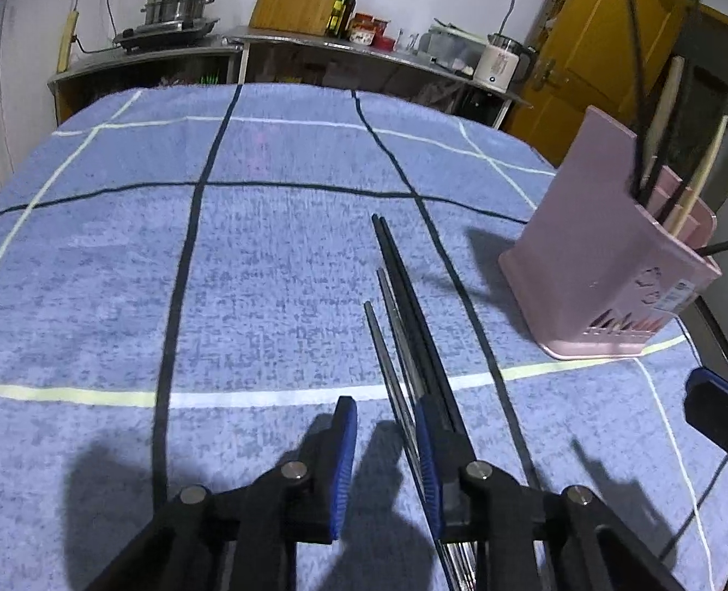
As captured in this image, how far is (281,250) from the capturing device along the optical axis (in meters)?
0.19

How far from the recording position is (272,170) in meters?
0.24

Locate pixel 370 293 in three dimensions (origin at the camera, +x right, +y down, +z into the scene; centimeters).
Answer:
(0.4, -0.1, 18.4)

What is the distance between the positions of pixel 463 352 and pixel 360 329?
0.06m

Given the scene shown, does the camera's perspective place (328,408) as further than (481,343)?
No

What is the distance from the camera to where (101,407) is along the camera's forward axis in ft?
0.34

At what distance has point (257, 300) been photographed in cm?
16.2

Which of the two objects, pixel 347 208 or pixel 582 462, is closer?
pixel 582 462

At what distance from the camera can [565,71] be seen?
1.05 metres

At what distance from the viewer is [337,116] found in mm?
363

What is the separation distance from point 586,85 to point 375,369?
176.0 cm

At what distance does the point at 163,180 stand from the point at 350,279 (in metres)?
0.17

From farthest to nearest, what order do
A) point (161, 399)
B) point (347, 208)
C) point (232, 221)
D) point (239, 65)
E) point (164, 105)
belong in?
1. point (239, 65)
2. point (164, 105)
3. point (347, 208)
4. point (232, 221)
5. point (161, 399)

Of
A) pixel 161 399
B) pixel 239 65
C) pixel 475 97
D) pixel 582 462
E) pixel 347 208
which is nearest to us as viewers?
pixel 161 399

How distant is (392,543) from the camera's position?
102 millimetres

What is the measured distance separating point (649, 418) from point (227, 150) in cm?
40.5

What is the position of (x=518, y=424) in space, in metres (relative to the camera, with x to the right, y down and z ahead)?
(0.078, 0.064, 0.148)

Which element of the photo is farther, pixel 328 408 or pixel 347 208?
pixel 347 208

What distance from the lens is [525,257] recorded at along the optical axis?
217mm

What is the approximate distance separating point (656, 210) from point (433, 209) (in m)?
0.17

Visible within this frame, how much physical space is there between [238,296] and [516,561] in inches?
6.19

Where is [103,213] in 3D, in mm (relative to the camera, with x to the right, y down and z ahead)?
(-178, -60, 174)

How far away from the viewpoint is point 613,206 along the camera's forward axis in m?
0.14
